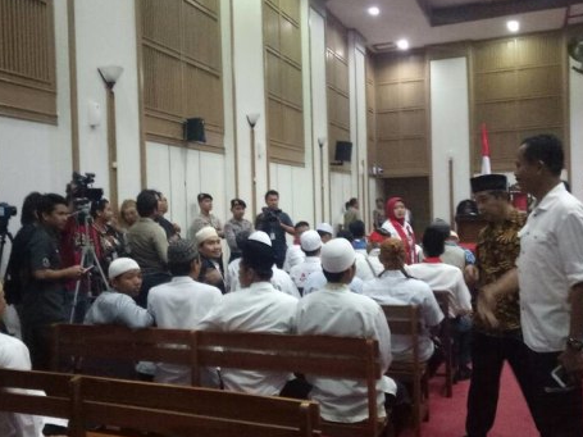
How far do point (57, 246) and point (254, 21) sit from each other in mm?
6027

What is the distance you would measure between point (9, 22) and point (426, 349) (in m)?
3.93

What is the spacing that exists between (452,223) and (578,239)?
11908 mm

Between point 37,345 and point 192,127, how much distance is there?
397 cm

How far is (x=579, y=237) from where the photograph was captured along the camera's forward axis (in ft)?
6.96

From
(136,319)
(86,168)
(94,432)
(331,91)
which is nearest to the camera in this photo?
(94,432)

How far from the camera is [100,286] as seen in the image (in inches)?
171

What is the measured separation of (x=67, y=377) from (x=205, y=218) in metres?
5.10

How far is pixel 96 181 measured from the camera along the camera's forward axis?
547 centimetres

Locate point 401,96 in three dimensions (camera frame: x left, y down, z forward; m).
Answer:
(-2.65, -2.94, 14.54)

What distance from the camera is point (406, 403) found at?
9.90ft

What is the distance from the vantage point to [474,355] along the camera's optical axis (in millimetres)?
2729

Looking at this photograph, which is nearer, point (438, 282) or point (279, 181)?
point (438, 282)

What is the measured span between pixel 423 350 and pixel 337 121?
30.2 feet

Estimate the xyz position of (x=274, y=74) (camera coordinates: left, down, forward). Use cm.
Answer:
(27, -227, 942)

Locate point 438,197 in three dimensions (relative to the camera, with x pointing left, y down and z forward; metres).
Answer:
(-3.42, -0.48, 14.11)

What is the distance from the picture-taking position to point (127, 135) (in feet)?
19.6

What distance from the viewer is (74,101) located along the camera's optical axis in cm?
522

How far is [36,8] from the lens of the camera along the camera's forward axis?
4865 mm

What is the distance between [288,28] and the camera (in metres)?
10.1

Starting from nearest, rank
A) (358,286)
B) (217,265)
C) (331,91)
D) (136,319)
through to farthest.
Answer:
(136,319) → (358,286) → (217,265) → (331,91)

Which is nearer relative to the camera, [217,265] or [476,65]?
[217,265]
